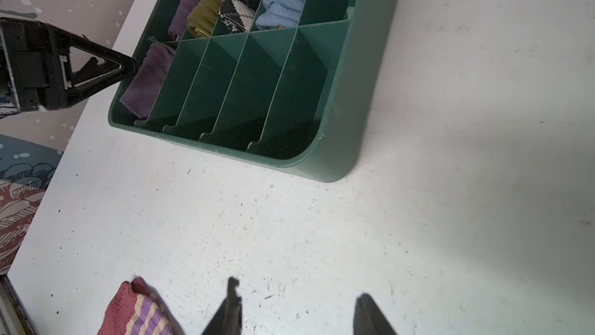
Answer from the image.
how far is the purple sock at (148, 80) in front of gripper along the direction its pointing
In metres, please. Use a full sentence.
For the fingertips to be even with the purple sock at (148, 80), the arm must advance 0.278 metres.

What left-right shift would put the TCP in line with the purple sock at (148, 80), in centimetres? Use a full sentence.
The arm's lateral step to align the jaws with the purple sock at (148, 80) is 18.0 centimetres left.

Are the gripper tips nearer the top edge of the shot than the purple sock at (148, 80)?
No.

